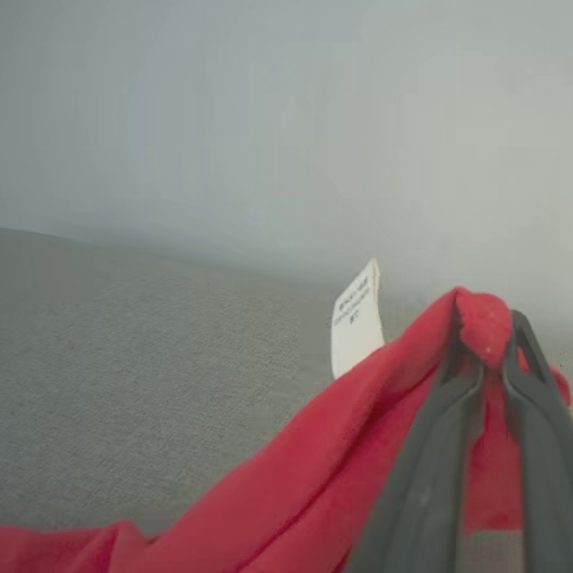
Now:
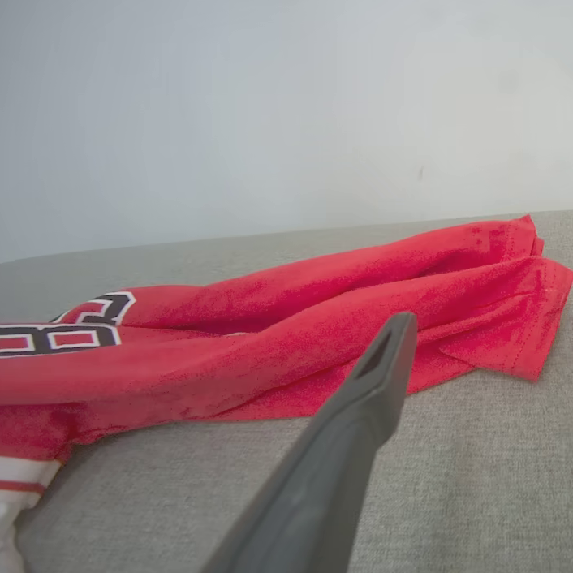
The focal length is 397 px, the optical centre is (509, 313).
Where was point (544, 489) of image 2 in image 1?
out of view
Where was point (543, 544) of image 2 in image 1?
out of view
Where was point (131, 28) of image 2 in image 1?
[189, 27]
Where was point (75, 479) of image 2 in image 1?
out of view
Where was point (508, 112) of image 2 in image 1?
out of view
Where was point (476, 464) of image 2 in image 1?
out of view
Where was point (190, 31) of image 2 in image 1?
[253, 47]
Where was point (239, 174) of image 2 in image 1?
[277, 200]
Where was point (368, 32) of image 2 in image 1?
[447, 97]
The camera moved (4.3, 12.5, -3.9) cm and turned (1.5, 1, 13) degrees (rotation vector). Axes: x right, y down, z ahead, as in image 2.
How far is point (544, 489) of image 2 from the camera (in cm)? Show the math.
In image 1: out of view, so can't triangulate
Depth ~ 15.9 cm
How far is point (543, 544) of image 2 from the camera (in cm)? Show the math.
In image 1: out of view, so can't triangulate
Depth ~ 14.4 cm
